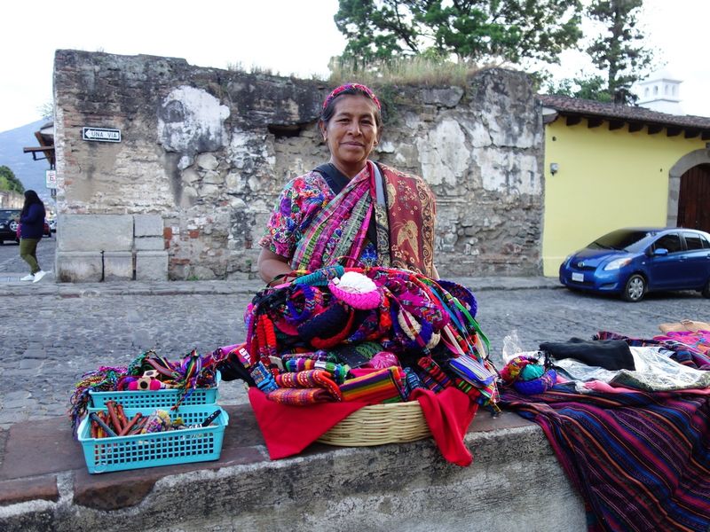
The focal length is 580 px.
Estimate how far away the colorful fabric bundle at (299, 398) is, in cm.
197.8
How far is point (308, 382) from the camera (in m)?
1.989
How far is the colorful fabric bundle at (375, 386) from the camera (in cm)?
202.1
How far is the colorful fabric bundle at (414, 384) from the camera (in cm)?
217.3
